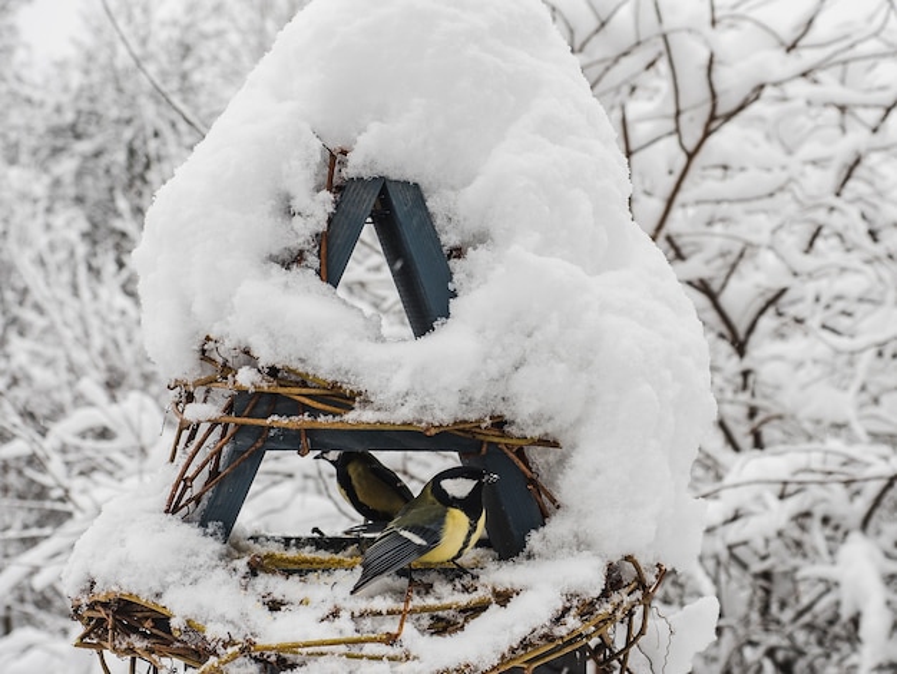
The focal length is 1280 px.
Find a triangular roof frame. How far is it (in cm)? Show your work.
Position in the image: (421, 313)
Edges: (373, 448), (387, 181)
Size in pixels = √((387 − 373)² + (448 − 181)²) = 267 px
Physical size ≈ 18.4 cm
Distance = focal length × physical size / size in pixels = 1280 × 18.4 / 267 = 88.2 cm
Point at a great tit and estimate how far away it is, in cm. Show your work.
Position in the image: (430, 525)
Edges: (351, 592), (493, 475)
Size in pixels = √((493 − 351)² + (592 − 475)²) = 184 px
Physical size ≈ 12.5 cm
Distance = focal length × physical size / size in pixels = 1280 × 12.5 / 184 = 87.0 cm
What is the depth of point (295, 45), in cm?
92.3
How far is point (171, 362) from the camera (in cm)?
89.4
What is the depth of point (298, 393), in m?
0.834
